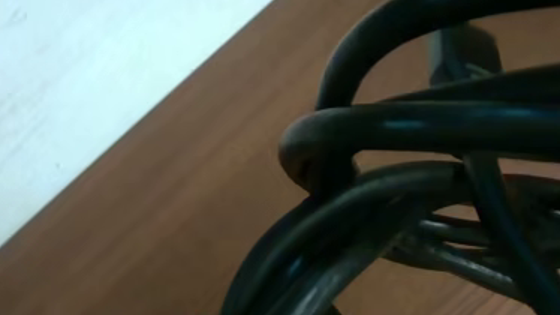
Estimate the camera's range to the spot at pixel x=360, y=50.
0.079 m.
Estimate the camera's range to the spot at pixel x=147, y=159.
0.558 m.
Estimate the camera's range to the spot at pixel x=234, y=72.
0.581 m.
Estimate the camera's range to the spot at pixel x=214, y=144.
0.542 m.
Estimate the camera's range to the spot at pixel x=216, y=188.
0.517 m.
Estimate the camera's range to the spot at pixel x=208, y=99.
0.574 m.
